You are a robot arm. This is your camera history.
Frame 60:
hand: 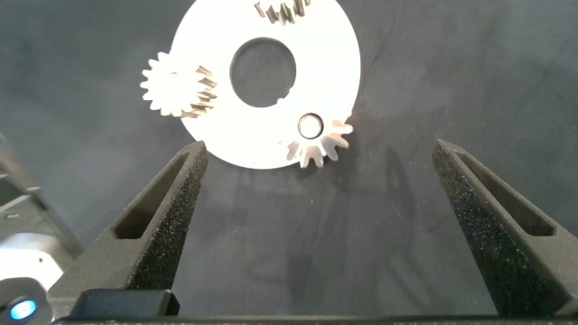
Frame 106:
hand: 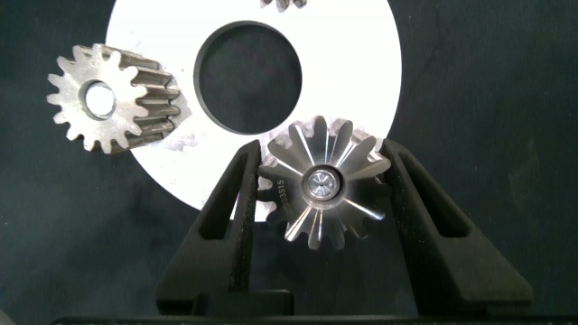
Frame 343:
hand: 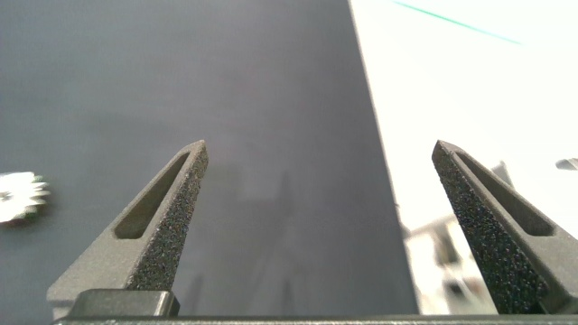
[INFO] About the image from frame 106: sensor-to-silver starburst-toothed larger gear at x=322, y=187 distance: 4 inches
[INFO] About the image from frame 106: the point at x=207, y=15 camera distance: 5 inches
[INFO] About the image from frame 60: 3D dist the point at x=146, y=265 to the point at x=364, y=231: 7 inches
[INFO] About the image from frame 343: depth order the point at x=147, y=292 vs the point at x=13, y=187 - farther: The point at x=13, y=187
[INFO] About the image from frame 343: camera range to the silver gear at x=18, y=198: 11 inches
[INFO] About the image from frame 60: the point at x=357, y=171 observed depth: 8 inches
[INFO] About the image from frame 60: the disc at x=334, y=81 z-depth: 8 inches
